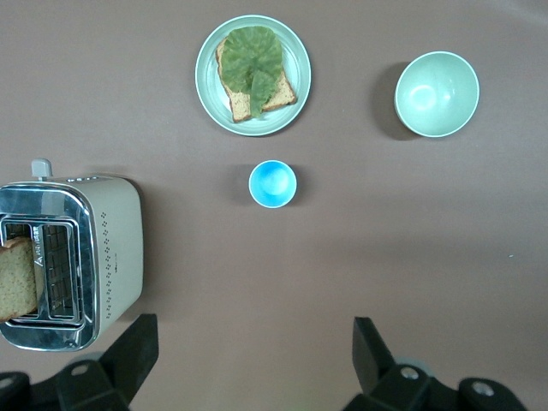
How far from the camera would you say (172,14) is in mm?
575

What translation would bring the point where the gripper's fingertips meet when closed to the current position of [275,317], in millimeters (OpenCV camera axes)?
(7, 152, 494)

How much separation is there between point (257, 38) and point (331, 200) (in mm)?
308

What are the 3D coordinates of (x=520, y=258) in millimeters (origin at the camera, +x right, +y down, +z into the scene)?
(463, 93, 626)

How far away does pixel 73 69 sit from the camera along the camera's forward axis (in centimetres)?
59.4

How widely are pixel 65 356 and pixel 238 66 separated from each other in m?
0.672

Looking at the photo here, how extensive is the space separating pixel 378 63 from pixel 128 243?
533 mm

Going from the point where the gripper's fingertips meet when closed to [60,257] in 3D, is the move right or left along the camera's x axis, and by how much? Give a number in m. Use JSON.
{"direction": "left", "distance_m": 0.307}

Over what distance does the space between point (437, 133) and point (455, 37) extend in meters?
0.175

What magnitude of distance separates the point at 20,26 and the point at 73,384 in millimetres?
730

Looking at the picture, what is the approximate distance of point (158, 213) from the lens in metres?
0.632

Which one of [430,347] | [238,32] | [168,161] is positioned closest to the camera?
[238,32]

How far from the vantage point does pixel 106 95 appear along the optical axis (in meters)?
0.599

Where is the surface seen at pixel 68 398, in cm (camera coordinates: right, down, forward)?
(-5.7, 5.2, 9.0)

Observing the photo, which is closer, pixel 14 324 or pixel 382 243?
pixel 14 324

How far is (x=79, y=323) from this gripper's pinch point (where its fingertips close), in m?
0.436

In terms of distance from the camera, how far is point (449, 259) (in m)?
0.630

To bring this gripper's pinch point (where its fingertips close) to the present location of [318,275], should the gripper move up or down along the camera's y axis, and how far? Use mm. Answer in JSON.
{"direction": "down", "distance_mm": 65}

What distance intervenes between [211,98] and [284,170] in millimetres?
182

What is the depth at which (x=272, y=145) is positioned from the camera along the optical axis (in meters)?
0.607

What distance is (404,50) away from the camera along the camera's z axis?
1.886 feet

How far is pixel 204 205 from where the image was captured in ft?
2.057

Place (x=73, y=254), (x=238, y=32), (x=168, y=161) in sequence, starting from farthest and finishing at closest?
1. (x=168, y=161)
2. (x=238, y=32)
3. (x=73, y=254)

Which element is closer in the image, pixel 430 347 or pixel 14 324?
pixel 14 324

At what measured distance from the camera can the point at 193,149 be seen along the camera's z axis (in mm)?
611

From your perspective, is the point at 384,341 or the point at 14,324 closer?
the point at 14,324

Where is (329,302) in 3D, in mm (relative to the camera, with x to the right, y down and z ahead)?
(103, 183, 650)
